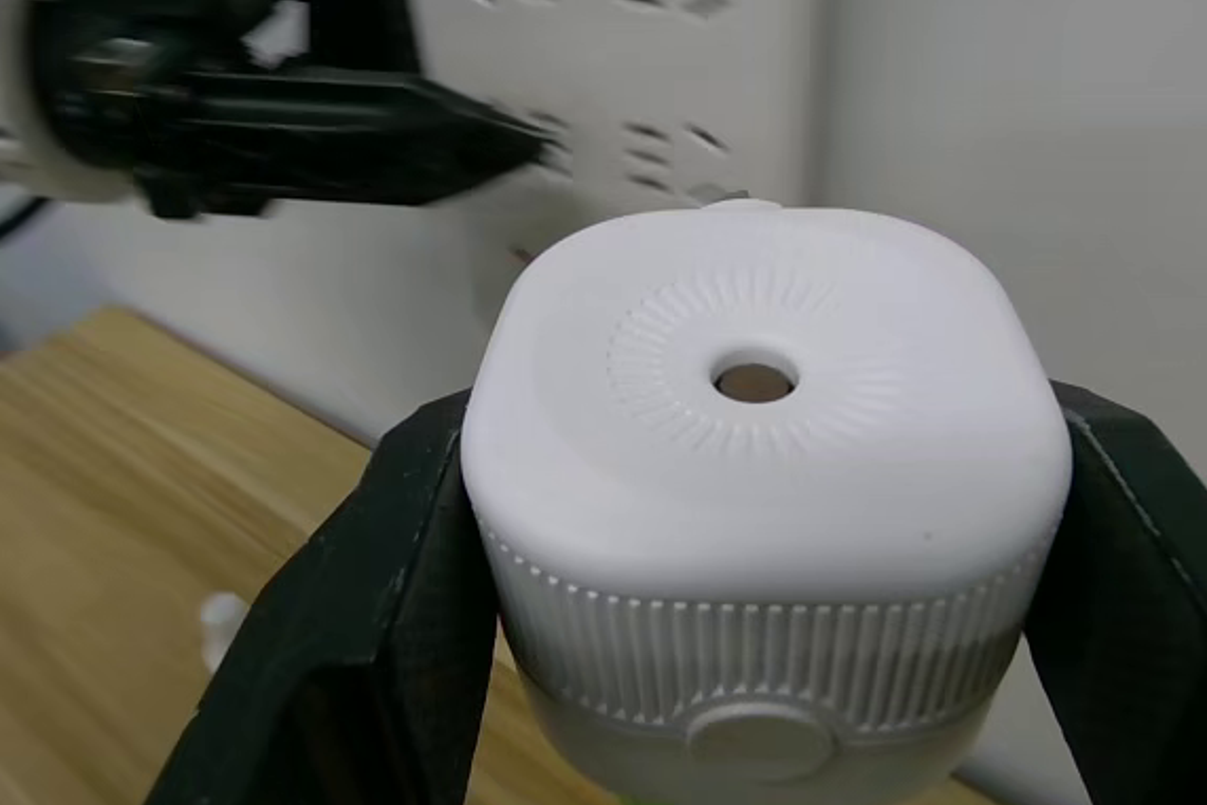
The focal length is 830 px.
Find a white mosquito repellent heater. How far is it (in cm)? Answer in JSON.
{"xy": [766, 442], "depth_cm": 7.1}
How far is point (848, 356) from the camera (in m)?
0.080
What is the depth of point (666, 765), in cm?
7.4
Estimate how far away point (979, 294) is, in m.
0.087
